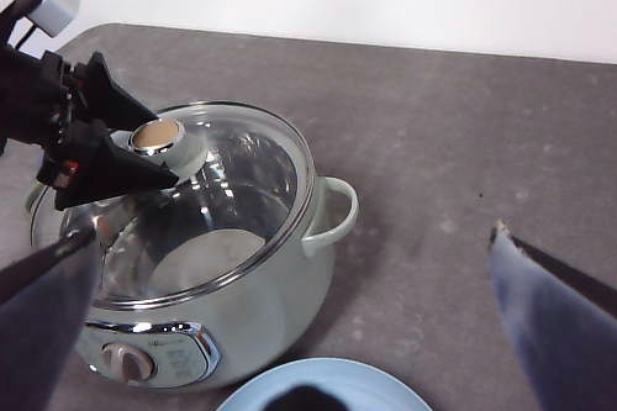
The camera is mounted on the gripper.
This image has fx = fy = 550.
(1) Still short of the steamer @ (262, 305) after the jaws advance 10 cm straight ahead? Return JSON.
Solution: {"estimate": true}
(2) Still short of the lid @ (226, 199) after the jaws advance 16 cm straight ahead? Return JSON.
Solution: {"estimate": true}
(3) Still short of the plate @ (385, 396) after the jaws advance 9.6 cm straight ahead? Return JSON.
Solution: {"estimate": true}
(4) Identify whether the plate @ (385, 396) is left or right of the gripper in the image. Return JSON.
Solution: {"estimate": "right"}
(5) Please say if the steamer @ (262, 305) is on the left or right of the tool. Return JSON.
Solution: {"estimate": "left"}
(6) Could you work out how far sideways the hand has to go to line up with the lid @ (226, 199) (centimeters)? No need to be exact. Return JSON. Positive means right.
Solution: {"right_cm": -7}
